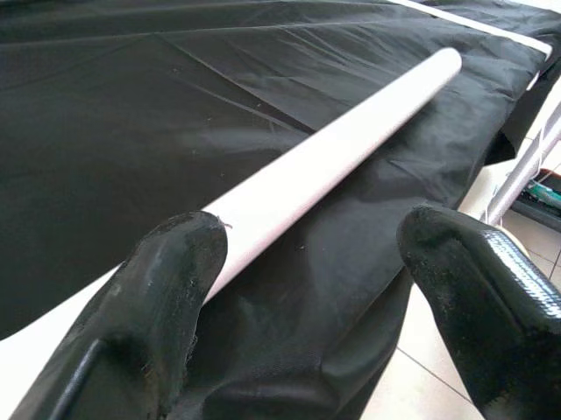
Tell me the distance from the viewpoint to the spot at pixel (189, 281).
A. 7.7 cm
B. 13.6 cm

A. 7.7 cm

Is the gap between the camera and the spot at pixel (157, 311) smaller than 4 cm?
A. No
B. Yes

A. No

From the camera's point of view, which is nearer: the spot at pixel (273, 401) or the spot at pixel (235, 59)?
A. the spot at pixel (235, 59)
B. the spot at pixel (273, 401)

B. the spot at pixel (273, 401)

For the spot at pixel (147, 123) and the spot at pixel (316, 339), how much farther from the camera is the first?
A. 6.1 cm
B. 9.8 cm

B. 9.8 cm

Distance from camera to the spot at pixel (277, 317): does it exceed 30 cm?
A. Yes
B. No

B. No

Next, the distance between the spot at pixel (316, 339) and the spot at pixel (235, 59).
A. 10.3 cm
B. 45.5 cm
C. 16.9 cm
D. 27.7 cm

D. 27.7 cm

